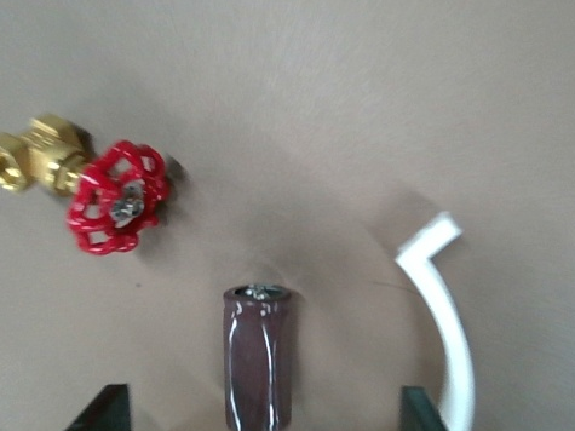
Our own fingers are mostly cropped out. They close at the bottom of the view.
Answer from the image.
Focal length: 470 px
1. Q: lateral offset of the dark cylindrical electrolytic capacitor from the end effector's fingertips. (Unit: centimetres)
left: 0.6 cm
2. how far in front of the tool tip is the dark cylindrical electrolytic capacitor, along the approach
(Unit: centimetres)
around 3.7 cm
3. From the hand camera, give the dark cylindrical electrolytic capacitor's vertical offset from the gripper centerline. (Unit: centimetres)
up: 0.6 cm
